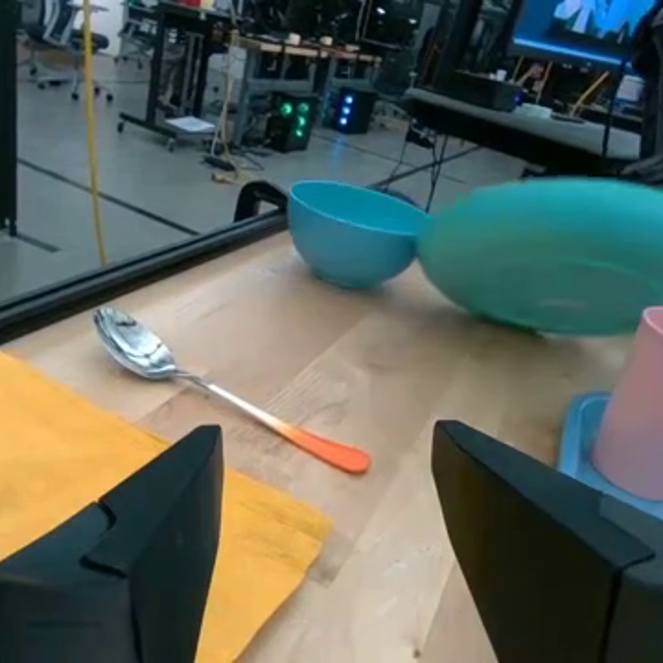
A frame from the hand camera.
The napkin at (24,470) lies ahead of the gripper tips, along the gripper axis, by 15.2 cm.
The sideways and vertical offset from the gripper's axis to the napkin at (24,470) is 12.9 cm left and 10.3 cm down.
